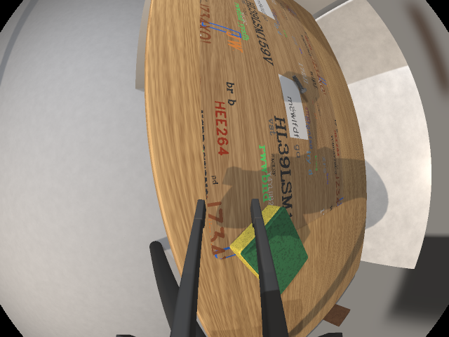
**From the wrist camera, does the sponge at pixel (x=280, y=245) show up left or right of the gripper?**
Right

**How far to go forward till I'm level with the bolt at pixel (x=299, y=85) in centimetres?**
20.0 cm

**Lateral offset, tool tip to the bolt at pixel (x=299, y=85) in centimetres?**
12.7 cm right

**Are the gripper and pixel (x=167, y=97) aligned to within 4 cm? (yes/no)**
No

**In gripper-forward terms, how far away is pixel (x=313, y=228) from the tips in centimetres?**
4.9 cm

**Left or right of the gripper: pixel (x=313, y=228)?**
Right

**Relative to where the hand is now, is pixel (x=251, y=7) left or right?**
Right

